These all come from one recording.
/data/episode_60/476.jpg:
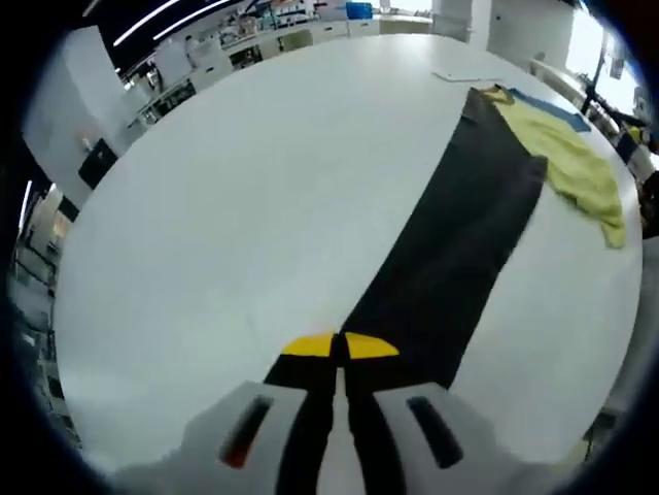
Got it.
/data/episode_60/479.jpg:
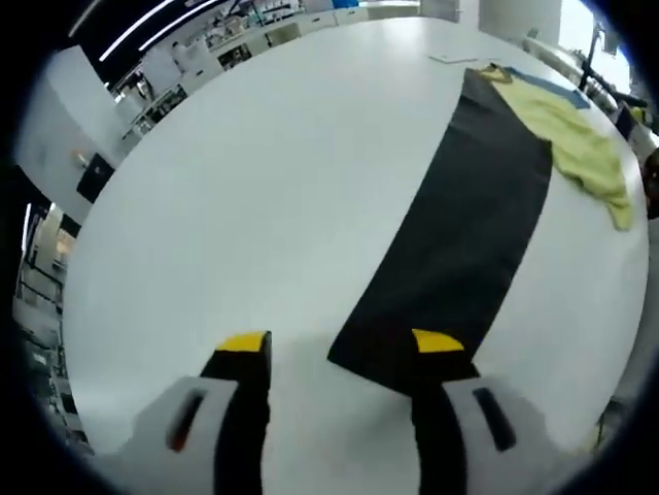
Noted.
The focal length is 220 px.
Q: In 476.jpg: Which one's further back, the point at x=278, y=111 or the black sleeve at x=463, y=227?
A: The point at x=278, y=111
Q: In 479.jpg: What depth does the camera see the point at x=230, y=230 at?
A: 19.2 cm
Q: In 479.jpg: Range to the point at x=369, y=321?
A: 13.6 cm
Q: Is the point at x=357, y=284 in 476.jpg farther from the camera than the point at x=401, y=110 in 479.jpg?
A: Nope
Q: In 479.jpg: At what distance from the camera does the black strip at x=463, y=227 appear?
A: 14.7 cm
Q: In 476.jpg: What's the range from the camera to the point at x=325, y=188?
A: 20.0 cm
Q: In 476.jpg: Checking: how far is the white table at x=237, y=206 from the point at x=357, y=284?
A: 14.7 cm
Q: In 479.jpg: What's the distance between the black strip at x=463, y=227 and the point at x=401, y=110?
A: 16.5 cm
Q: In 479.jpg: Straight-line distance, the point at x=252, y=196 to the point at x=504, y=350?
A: 25.8 cm
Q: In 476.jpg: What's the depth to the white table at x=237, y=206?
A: 20.8 cm
